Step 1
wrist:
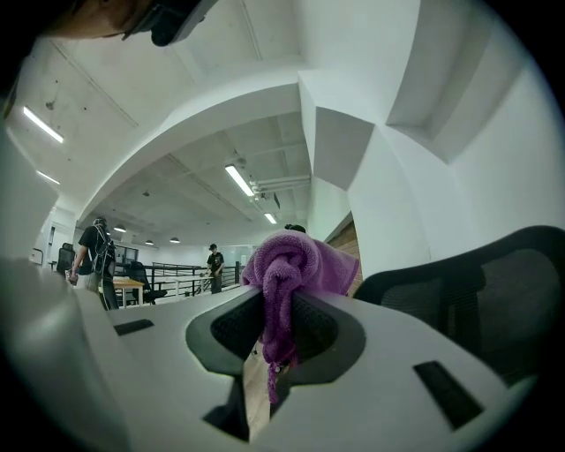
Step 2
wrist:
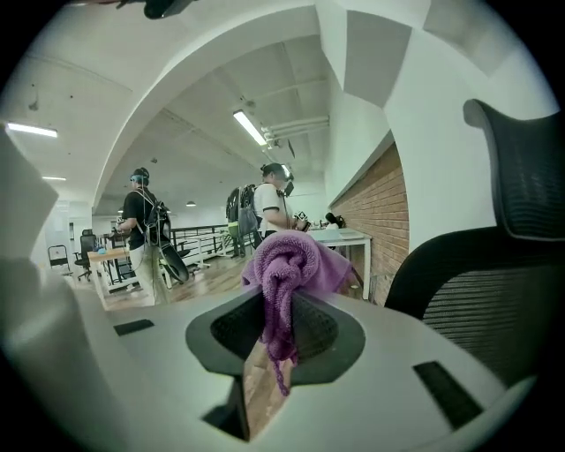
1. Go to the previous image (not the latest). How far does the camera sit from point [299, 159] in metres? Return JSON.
{"result_m": 2.636}
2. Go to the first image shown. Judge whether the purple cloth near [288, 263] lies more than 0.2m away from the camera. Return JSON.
{"result": false}
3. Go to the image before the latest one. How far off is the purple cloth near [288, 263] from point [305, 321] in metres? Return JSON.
{"result_m": 0.043}
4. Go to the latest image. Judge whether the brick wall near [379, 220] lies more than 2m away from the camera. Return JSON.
{"result": false}
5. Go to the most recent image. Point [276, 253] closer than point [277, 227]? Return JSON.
{"result": true}
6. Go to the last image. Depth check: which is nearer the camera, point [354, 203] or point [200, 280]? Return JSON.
{"result": "point [354, 203]"}
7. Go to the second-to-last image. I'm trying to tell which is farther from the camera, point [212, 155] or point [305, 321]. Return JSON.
{"result": "point [212, 155]"}
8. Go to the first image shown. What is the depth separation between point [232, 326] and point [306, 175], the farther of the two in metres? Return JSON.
{"result_m": 2.756}
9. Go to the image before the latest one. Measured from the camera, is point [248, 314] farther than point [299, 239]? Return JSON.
{"result": false}
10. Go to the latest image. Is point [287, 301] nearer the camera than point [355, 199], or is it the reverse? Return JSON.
{"result": "point [287, 301]"}
